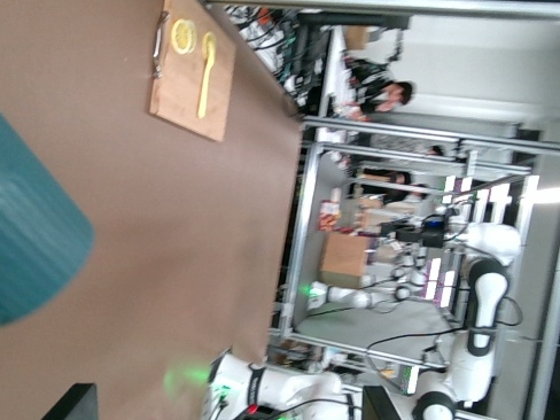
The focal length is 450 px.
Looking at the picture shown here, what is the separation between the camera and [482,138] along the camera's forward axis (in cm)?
183.9

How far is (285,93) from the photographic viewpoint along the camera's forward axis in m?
1.67

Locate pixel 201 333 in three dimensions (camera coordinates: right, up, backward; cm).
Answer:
(-21.7, -34.0, -120.6)

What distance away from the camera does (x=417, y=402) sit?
1.21 meters

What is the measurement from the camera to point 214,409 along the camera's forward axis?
52.54 inches

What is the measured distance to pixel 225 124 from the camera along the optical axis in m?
1.14

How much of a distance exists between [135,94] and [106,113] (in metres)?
0.09

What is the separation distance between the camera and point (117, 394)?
2.680 feet

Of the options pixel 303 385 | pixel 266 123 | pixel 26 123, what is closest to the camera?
pixel 26 123

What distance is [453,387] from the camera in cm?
120.9

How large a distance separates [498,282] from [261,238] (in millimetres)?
845

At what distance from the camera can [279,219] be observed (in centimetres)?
193.2

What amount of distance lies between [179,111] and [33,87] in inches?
13.88

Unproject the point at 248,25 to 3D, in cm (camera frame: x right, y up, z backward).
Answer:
(-8.3, 47.8, -116.3)

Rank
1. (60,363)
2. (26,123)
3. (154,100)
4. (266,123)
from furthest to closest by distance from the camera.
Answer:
1. (266,123)
2. (154,100)
3. (60,363)
4. (26,123)

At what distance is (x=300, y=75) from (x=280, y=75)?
0.782 feet

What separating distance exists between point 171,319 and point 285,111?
3.223ft

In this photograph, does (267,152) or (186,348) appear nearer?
(186,348)

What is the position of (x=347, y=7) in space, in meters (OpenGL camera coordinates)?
(0.125, 0.377, -0.843)

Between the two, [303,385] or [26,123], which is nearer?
[26,123]

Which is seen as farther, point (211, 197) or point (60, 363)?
point (211, 197)

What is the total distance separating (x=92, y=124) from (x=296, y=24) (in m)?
1.06

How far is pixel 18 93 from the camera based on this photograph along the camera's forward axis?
502mm
